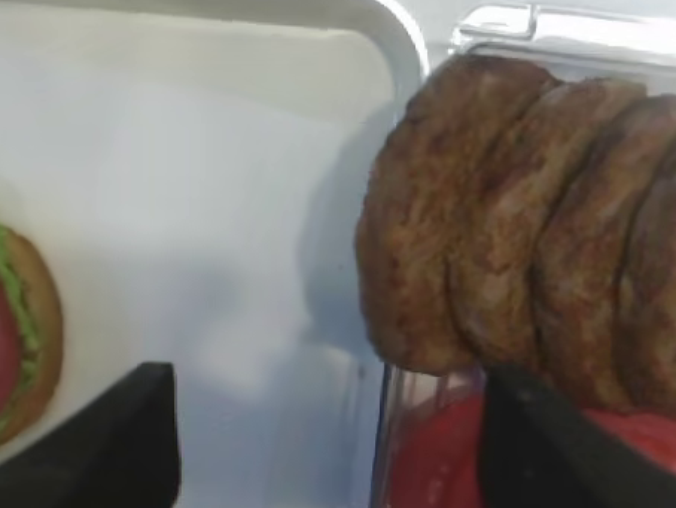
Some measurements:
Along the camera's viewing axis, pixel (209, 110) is 0.26 m out.
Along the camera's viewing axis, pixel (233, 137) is 0.26 m out.
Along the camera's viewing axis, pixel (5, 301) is 0.24 m out.
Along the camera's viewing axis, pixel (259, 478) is 0.27 m out.
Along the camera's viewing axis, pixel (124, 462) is 0.10 m out.
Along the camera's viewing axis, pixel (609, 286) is 0.19 m out.
